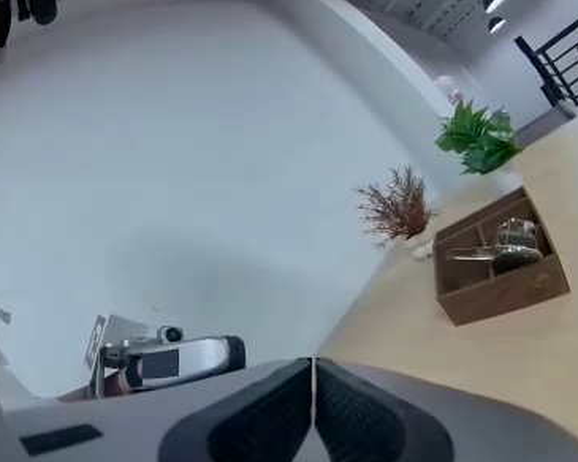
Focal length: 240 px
Operator: For this image, is the camera closer to the spot at pixel [384, 125] or not, when compared with the spot at pixel [127, 285]?
Robot: no
Operator: Compute the depth of the spot at pixel [292, 26] in camera coordinates.
Robot: Roughly 139.3 centimetres from the viewpoint.
Operator: Please report the distance between the lens and the spot at pixel [469, 41].
Robot: It's 313.6 centimetres away.
